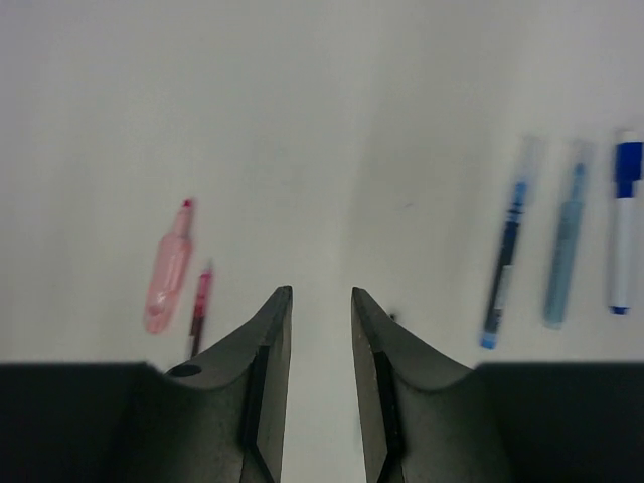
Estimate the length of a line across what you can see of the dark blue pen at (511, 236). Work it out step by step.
Real size ≈ 14.3 cm
Edge pixels: (487, 348), (533, 137)
Size in the image = √((533 − 487)² + (348 − 137)²) = 216 px
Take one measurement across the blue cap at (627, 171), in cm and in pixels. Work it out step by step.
Real size ≈ 4.2 cm
Edge pixels: (627, 198), (629, 131)
Size in the image = √((629 − 627)² + (198 − 131)²) = 67 px
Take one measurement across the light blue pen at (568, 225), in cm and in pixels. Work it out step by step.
Real size ≈ 12.0 cm
Edge pixels: (551, 327), (583, 142)
Size in the image = √((583 − 551)² + (327 − 142)²) = 188 px
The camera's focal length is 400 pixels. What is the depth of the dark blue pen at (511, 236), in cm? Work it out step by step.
Depth = focal length × real size ÷ size in the image = 400 × 14.3 ÷ 216 = 26.5 cm
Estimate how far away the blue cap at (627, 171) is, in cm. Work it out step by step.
Depth = focal length × real size ÷ size in the image = 400 × 4.2 ÷ 67 = 25.1 cm
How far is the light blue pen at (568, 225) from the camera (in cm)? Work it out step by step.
Depth = focal length × real size ÷ size in the image = 400 × 12.0 ÷ 188 = 25.5 cm
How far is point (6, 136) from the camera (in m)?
0.391
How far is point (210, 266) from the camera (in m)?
0.326
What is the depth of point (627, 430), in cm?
3.1
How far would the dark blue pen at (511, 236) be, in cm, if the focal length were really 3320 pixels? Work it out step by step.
Depth = focal length × real size ÷ size in the image = 3320 × 14.3 ÷ 216 = 219.8 cm
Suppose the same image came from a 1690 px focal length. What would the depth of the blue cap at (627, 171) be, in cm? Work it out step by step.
Depth = focal length × real size ÷ size in the image = 1690 × 4.2 ÷ 67 = 105.9 cm
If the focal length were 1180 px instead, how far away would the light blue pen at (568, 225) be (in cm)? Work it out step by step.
Depth = focal length × real size ÷ size in the image = 1180 × 12.0 ÷ 188 = 75.3 cm
